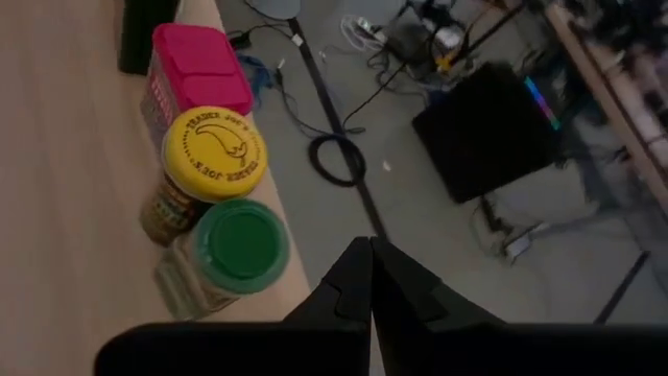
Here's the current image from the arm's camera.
Query: Identify the one closer to the camera: the spot at (x=314, y=258) or the spot at (x=380, y=72).
Result: The spot at (x=314, y=258)
Query: Which has the larger depth value, the spot at (x=319, y=83) or the spot at (x=593, y=114)?
Result: The spot at (x=593, y=114)
Query: which is nearer, the spot at (x=299, y=192) or the spot at (x=286, y=78)
Result: The spot at (x=299, y=192)
Query: what is distance between the spot at (x=380, y=72) and the spot at (x=299, y=192)
Answer in metres.
Result: 1.11 meters
Query: How far apart, point to point, are the spot at (x=593, y=114) and the spot at (x=286, y=78), in metres?
Result: 1.86 meters
Query: Is the spot at (x=236, y=31) in excess of 4 meters from the lens? Answer yes or no.
Result: No
Query: Between the spot at (x=314, y=258) and the spot at (x=236, y=31), how far is it, in metres?
Result: 1.12 meters
